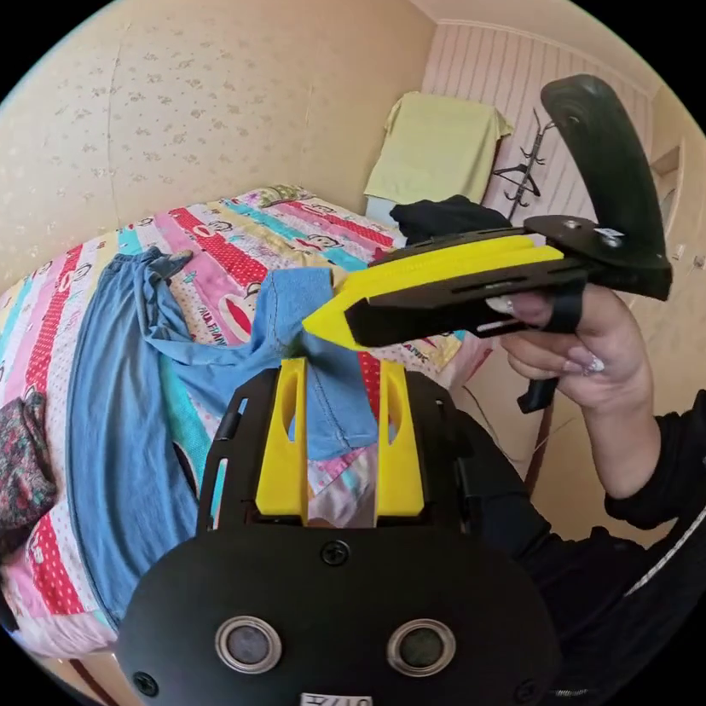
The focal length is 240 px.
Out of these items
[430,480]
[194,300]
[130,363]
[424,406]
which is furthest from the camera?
[194,300]

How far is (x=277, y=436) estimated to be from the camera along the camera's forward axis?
0.257 feet

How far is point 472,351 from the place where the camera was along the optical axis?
0.553 meters

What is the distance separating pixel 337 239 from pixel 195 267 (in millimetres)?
523

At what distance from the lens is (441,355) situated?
1.566 ft

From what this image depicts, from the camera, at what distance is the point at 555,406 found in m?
1.088

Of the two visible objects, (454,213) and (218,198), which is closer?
(454,213)

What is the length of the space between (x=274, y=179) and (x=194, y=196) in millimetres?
537

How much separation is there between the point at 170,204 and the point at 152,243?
1.650 ft

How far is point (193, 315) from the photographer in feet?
1.473

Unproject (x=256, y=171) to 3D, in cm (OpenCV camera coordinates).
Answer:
(-58.5, -113.3, 117.8)

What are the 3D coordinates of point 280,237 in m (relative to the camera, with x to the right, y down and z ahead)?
(-0.271, -0.438, 0.828)

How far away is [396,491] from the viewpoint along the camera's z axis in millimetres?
64

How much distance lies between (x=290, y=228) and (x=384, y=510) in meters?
1.051

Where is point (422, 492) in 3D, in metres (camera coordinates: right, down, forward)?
(0.021, 0.042, 0.063)

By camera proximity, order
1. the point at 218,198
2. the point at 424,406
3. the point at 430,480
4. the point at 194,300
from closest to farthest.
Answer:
the point at 430,480 → the point at 424,406 → the point at 194,300 → the point at 218,198

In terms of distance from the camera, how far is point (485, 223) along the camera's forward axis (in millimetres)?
514

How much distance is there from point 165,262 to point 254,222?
0.508 metres

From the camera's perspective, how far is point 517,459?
960mm

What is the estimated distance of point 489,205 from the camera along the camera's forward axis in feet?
4.973

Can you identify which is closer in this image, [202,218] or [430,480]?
[430,480]

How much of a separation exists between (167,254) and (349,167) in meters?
1.629

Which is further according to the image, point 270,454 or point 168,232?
point 168,232
